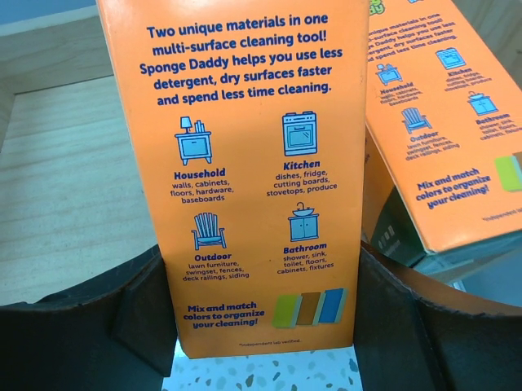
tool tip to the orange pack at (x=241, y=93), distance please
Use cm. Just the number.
7.7

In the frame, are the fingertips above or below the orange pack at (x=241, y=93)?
below

